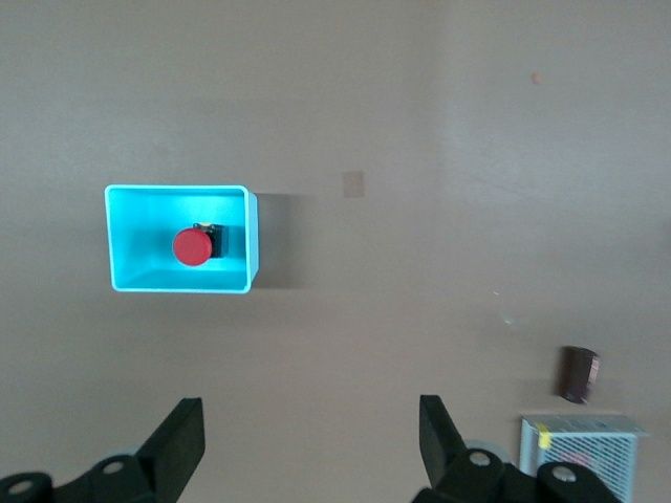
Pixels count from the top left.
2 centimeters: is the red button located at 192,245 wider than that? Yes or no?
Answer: yes
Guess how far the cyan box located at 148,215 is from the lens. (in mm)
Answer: approx. 470 millimeters
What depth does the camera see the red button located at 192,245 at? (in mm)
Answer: approx. 399 millimeters
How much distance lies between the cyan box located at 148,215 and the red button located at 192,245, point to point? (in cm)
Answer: approx. 11.2 centimeters
